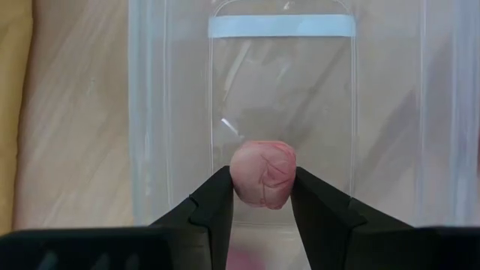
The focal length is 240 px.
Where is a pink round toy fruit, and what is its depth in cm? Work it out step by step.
Pixel: (262, 174)
Edge pixels: (262, 141), (262, 207)
Apparent span = 207 - 141 = 66 px
Actual span ≈ 2.6 cm
Distance = focal length × actual span / apparent span = 240 × 2.6 / 66 = 9.5 cm
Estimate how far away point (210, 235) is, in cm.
6.1
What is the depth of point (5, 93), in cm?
14.0
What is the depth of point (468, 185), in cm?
13.3
